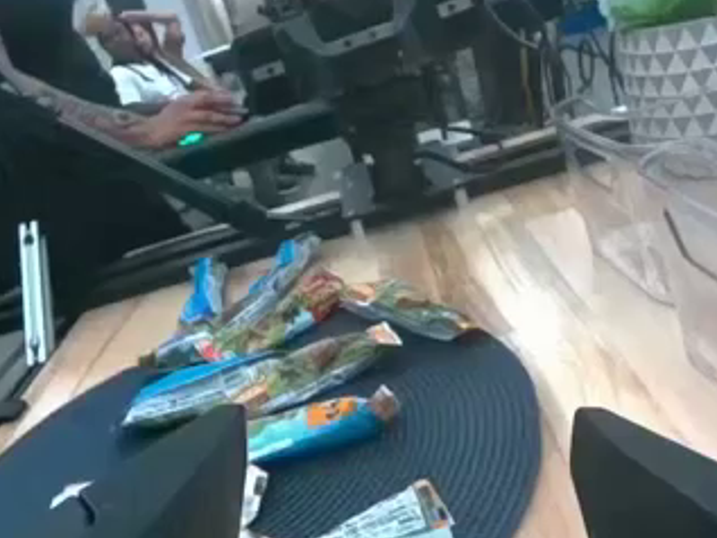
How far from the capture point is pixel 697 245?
34.5 cm

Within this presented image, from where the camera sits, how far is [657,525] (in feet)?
0.269

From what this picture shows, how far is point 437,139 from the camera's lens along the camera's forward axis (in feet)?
2.616

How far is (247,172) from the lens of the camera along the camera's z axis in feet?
2.713

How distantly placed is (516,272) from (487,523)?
0.267 meters

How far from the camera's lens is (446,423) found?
402 mm

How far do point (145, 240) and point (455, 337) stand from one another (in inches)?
18.88

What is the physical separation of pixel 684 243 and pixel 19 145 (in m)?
0.606

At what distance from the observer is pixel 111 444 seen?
0.492m

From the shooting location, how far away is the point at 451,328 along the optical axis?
0.489m

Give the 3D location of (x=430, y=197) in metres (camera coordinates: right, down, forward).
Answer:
(0.072, -0.071, 0.747)

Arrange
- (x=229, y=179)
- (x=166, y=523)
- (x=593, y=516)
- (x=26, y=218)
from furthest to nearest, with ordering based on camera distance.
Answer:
(x=229, y=179) > (x=26, y=218) > (x=593, y=516) > (x=166, y=523)

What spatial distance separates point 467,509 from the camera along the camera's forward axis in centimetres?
33.5

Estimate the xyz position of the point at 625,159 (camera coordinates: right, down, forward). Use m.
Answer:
(0.155, -0.064, 0.436)

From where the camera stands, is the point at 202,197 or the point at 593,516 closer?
the point at 593,516

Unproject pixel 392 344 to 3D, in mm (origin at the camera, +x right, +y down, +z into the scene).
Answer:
(22, 50, 480)

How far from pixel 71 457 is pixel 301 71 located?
0.336m

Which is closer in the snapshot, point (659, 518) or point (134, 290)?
point (659, 518)

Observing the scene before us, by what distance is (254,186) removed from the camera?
831 mm

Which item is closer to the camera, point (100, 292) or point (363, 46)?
point (363, 46)

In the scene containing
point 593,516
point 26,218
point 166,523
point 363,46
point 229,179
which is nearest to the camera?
point 166,523

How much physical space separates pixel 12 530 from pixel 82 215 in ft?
1.343

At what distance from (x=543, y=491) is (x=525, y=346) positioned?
13.6cm
